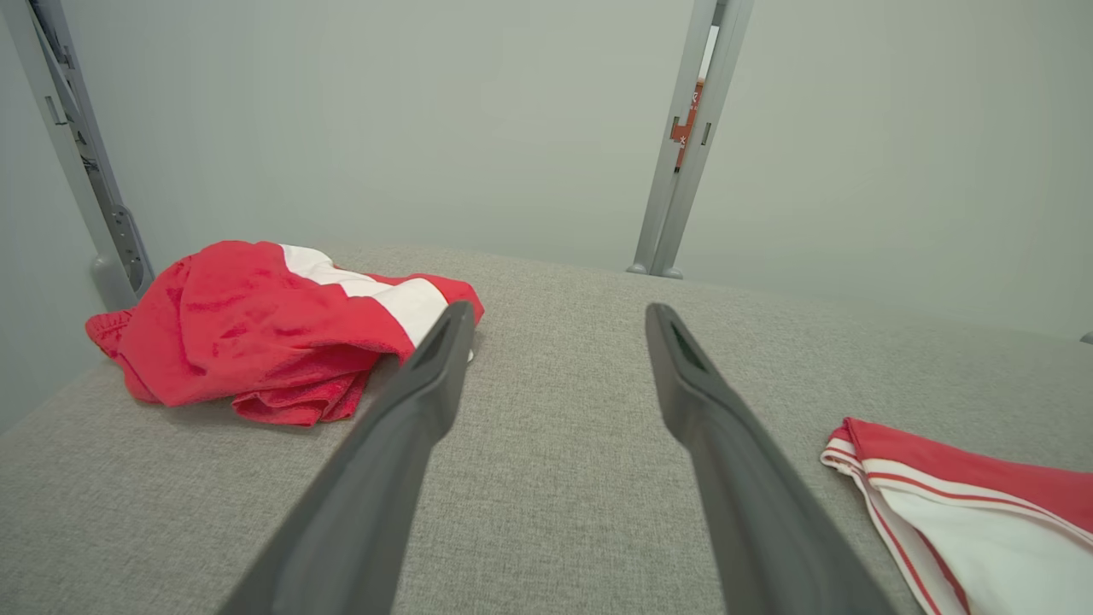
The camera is 20.3 centimetres above the table.
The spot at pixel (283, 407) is 1.5 centimetres above the table.
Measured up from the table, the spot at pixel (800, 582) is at 15.0 centimetres.
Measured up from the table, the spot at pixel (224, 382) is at 3.5 centimetres.
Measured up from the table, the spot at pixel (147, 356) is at 2.0 centimetres.
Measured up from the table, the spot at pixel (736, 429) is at 14.9 centimetres.
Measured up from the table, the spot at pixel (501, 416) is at 0.0 centimetres.
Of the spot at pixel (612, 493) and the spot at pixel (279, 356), the spot at pixel (279, 356) is higher.
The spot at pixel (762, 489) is 15.0 centimetres above the table.
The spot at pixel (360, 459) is 14.3 centimetres above the table.
